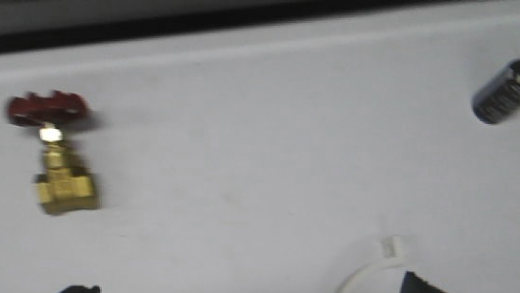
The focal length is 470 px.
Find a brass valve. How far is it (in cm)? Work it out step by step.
Location: (66, 186)
Endpoints: (46, 97), (60, 213)
Size in pixels = √((60 − 46)² + (213 − 97)²) = 117 px
Real size ≈ 7.5 cm
Distance from the camera = focal length × real size / size in pixels = 470 × 7.5 / 117 = 30.1 cm
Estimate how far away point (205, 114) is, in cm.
35.4
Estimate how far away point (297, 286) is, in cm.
32.5
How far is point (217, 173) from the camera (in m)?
0.342
